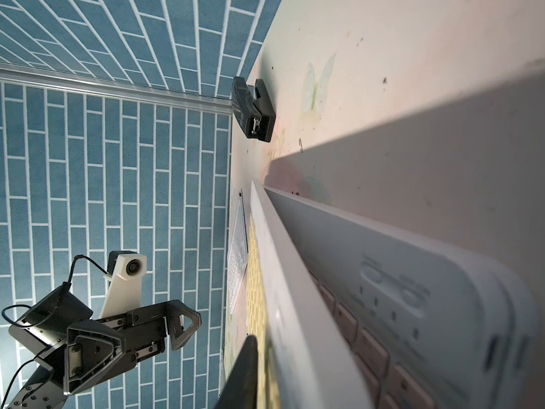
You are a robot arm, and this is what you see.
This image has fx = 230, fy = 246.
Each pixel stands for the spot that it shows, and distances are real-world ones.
Operator: Could you work out the distance between the point at [0, 80] and the point at [138, 281]?
Robot: Looks like 61.7 cm.
Operator: i need the depth for the point at [138, 281]
Robot: Depth: 31.2 cm.
Operator: Is the point at [162, 293] further away from the camera than the point at [466, 216]? (Y/N)
Robot: Y
Operator: Let me know the depth of the point at [331, 25].
Robot: Close to 14.3 cm.
Operator: distance the point at [331, 25] and the point at [221, 239]
Robot: approx 63.4 cm
Operator: Are the camera and the point at [221, 239] less than 30 cm apart? (Y/N)
Robot: N
